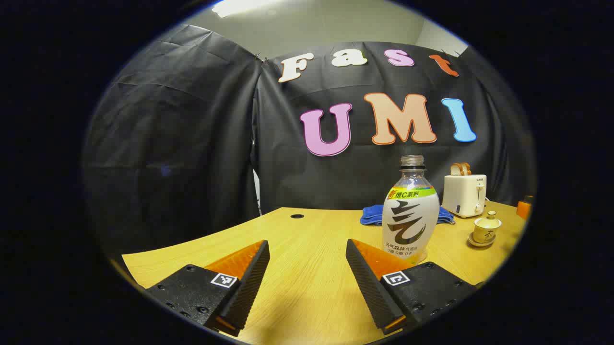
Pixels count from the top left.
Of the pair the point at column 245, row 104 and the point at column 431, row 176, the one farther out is the point at column 245, row 104.
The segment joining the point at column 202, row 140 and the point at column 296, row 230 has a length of 66.5 centimeters.
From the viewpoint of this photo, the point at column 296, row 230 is 47.8 centimeters away.
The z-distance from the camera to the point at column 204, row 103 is 61.0 centimeters.
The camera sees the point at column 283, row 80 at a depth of 93.8 centimeters.
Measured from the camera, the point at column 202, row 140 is 63.1 centimeters away.
